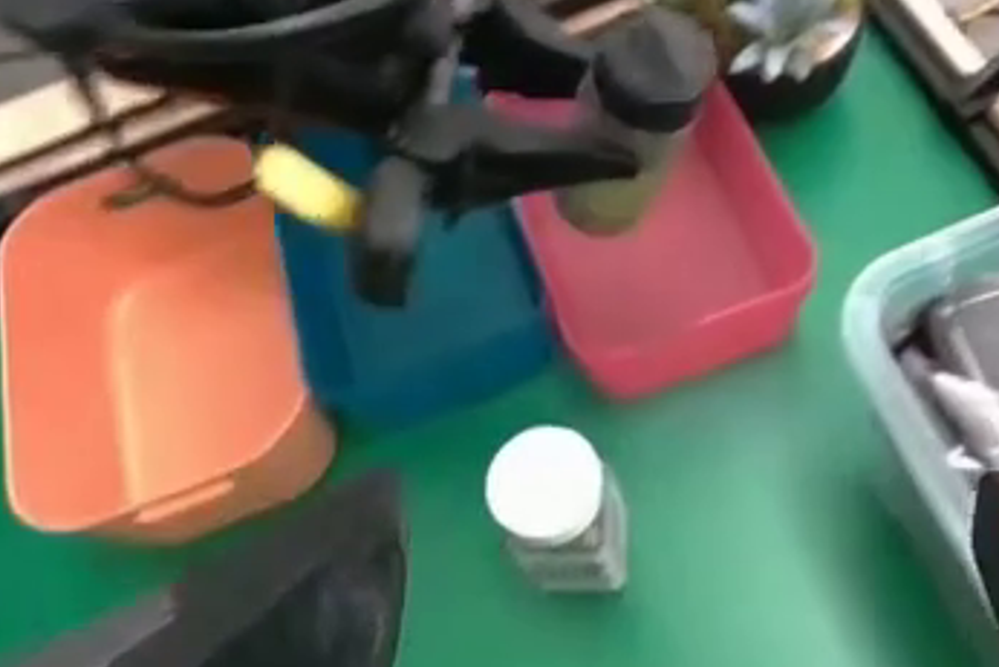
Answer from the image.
Q1. Does the ray from the fingers go within 3 centimetres of the jar at <633, 105>? True or false?
A1. true

Q2. In this image, is the pink tray at <682, 255> less than 29 centimetres from the tips of the fingers? True or false?
A2. false

Q3. Figure out whether the blue tray at <431, 316> lies left or right of the hand.
A3. left

Q4. From this vantage point, how far off is the jar at <633, 105> (cm)? Digits only.
A4. 34.8

Q5. What forward advance puts the fingertips level with the blue tray at <431, 316> (cm)? Digits only.
A5. 41.5

